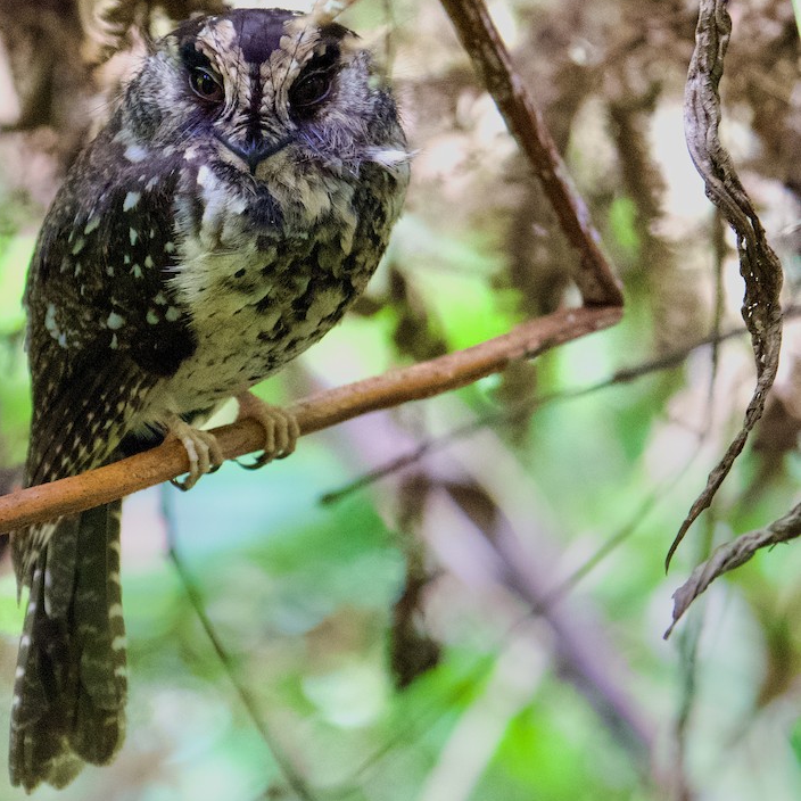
Give an estimate of the overall length of the bird.
=> About 220 mm
